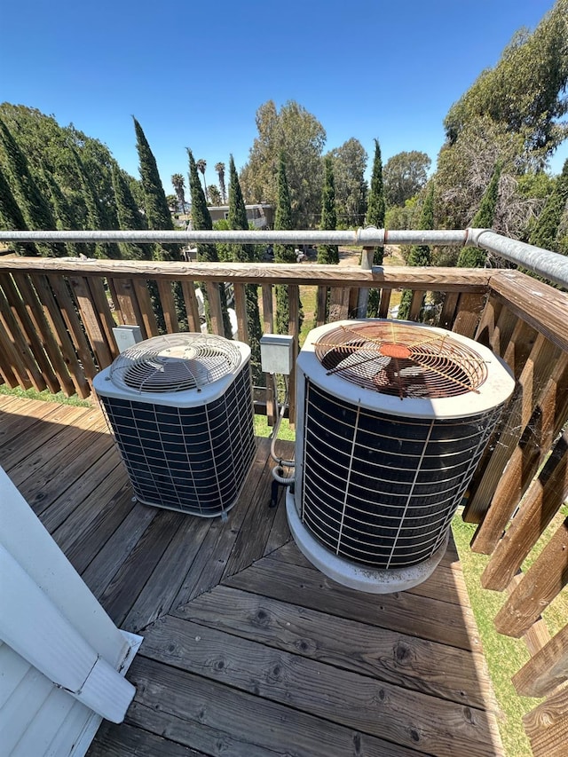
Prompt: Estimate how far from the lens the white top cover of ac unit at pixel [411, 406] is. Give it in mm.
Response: 1065mm.

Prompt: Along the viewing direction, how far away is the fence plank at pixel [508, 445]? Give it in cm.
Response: 140.9cm.

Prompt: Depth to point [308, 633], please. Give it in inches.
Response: 53.4in.

